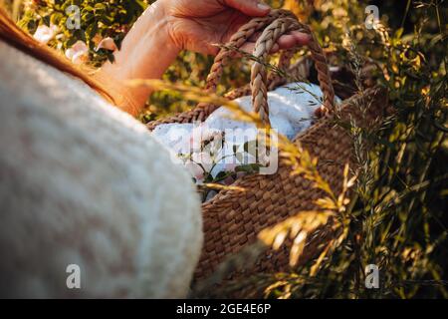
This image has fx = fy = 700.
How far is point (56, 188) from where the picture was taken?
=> 62.7 cm
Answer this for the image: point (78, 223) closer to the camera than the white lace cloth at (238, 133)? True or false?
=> true
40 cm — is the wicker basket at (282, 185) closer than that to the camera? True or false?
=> false
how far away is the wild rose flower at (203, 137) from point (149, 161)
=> 33.0 cm
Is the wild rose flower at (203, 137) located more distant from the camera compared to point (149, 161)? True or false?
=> true
